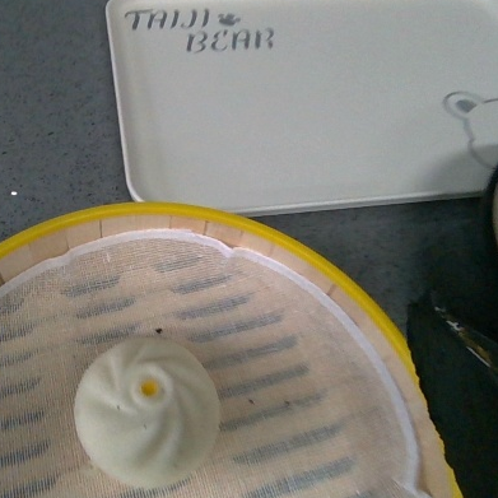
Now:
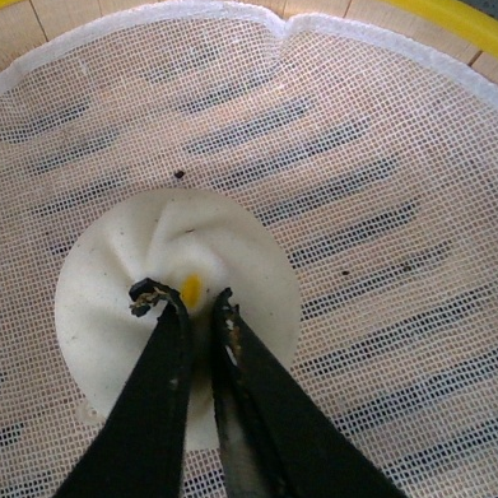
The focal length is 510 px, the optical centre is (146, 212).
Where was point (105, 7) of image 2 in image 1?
[129, 227]
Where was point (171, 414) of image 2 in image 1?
on the gripper
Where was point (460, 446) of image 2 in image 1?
out of view
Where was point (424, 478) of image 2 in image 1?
out of view
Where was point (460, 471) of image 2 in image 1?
out of view
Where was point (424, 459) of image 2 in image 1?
out of view
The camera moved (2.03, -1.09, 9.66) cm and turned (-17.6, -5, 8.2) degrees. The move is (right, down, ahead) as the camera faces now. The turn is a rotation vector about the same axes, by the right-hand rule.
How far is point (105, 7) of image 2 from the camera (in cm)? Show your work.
Same point in image 1: (129, 227)
Lens distortion: small
With the camera's turn undone = (129, 227) rotated by (17.6, 5, -8.2) degrees = (165, 66)
Disparity in x = 165 - 105 = 60 px
Pixels from centre = 165 - 146 = 19 px
Depth = (focal length * move right - pixels from centre * move ahead) / disparity = (510 * 2.03 - 19 * 9.66) / 60 = (1035.3 - 183.54) / 60 = 851.76 / 60 = 14.2 cm
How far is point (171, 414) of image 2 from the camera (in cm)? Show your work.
Same point in image 1: it moves with the camera, so can't triangulate
Depth by eye ~ 6.8 cm
